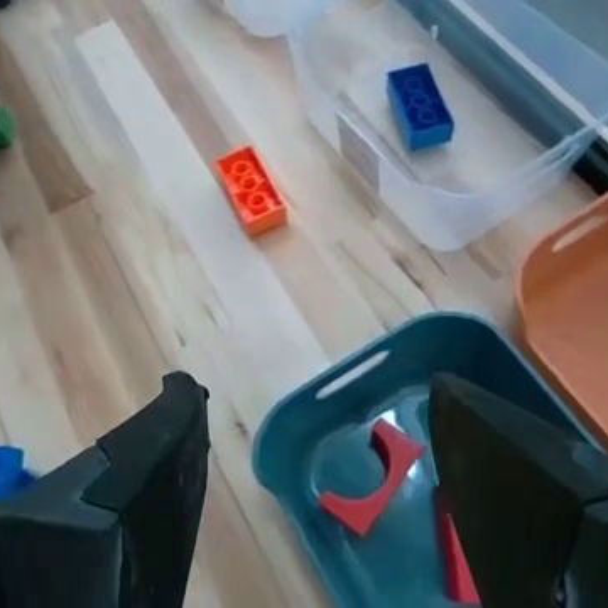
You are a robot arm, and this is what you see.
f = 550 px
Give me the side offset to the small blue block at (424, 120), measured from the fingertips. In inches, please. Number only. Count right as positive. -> +4.2
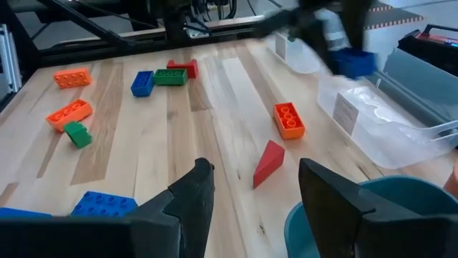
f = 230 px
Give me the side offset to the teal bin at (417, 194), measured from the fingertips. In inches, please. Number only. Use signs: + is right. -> +6.0
